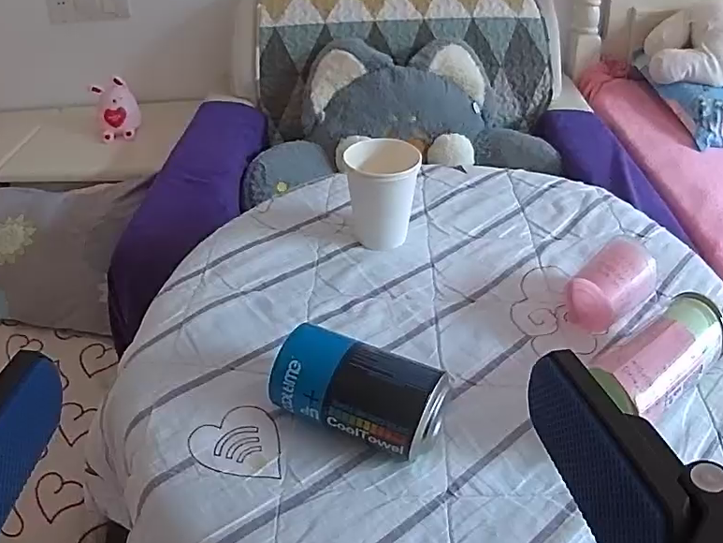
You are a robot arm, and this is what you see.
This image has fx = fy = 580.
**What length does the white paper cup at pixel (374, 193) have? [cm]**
10.9 centimetres

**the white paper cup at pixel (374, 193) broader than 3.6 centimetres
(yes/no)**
Yes

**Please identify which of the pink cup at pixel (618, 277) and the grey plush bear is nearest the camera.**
The pink cup

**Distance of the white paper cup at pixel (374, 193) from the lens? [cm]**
52.7 centimetres

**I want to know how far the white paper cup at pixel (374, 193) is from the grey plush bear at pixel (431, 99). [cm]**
65.6 centimetres

